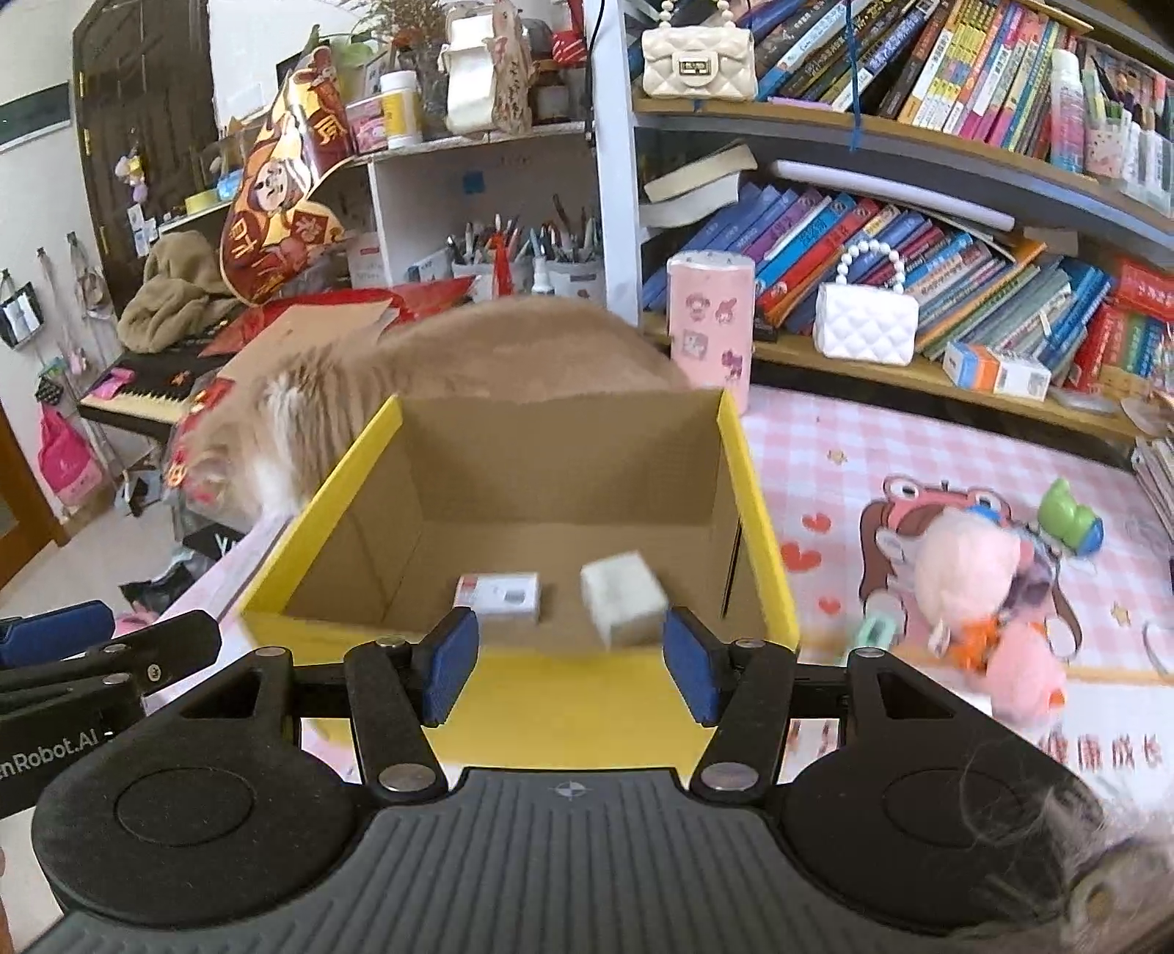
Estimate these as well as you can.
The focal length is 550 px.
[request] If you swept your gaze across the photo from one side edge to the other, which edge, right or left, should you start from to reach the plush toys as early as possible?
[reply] Right
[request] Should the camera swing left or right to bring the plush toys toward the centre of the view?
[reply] Right
